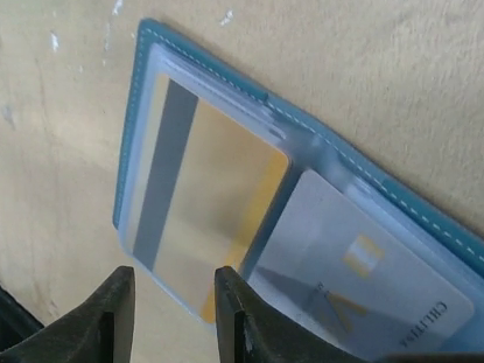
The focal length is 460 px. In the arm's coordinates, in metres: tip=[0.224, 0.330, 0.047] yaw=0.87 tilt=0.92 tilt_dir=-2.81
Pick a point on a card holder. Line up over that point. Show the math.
Card holder: pixel (218, 153)
Going straight down, the gripper lands at: (220, 253)
Offset right in the image ≈ 0.000 m
Offset up in the image ≈ 0.037 m
Image right, in the arm's axes = (cos(yaw), sin(yaw)) = (cos(0.87), sin(0.87)) = (0.645, 0.764)
Image up, in the arm's axes = (-sin(yaw), cos(yaw)) = (-0.764, 0.645)
Move = offset right × image right + offset up × image up = 0.000 × (0.645, 0.764) + 0.037 × (-0.764, 0.645) = (-0.028, 0.024) m
Target = tip + move = (0.224, 0.330) + (-0.028, 0.024) = (0.196, 0.354) m
Length of the move = √((-0.028)² + 0.024²) = 0.037 m
Lined up before moving (within 0.02 m)? 0.037 ≥ 0.02, so no
